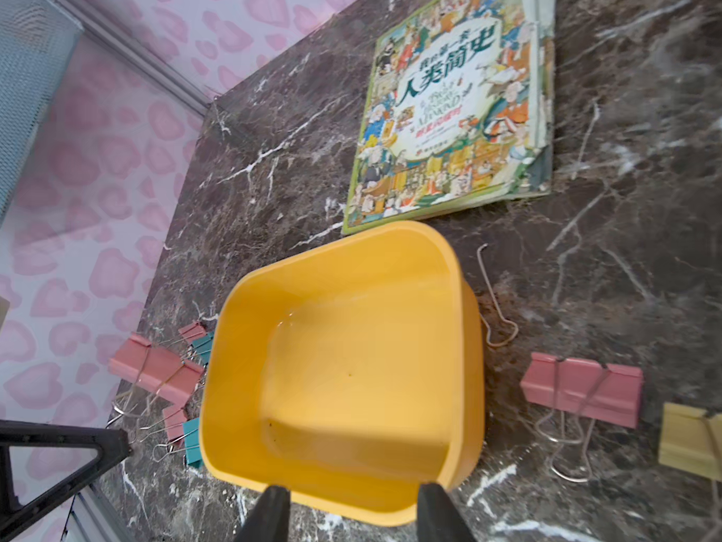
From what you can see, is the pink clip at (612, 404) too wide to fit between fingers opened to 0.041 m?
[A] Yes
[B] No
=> [B]
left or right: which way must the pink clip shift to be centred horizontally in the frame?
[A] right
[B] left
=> [B]
